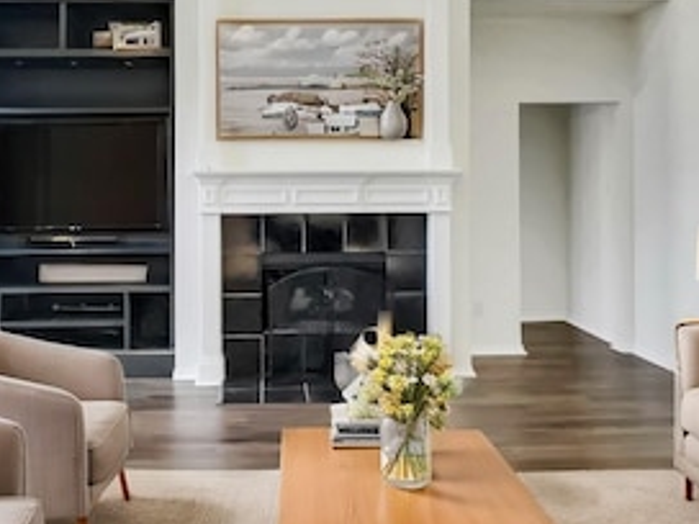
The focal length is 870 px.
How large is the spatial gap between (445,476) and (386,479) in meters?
0.21

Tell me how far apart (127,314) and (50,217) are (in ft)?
2.89

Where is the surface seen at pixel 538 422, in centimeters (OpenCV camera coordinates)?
(105, 89, 502)

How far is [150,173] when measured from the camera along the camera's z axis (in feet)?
19.9

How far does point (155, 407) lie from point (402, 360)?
2943mm

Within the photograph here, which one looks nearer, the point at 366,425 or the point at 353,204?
the point at 366,425

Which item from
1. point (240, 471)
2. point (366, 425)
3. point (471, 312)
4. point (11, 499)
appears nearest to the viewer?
point (11, 499)

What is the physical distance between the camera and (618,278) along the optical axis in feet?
23.9

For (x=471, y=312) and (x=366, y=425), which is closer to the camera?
(x=366, y=425)

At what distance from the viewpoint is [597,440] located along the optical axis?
4677 millimetres

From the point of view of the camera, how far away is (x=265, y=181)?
19.1ft

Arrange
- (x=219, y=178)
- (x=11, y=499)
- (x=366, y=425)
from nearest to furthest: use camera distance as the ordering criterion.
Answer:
(x=11, y=499) < (x=366, y=425) < (x=219, y=178)

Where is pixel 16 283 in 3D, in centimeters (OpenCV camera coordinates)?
(-238, 15, 608)

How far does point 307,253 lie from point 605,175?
116 inches

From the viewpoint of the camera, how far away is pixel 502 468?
303 centimetres

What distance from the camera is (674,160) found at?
632cm

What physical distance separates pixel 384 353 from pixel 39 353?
162 centimetres

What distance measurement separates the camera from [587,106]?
7792 mm

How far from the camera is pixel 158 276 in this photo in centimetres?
618

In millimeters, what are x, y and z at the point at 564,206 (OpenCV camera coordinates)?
(2042, -549, 8458)

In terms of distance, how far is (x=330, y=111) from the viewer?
19.4 feet

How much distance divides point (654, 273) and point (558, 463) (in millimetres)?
2877
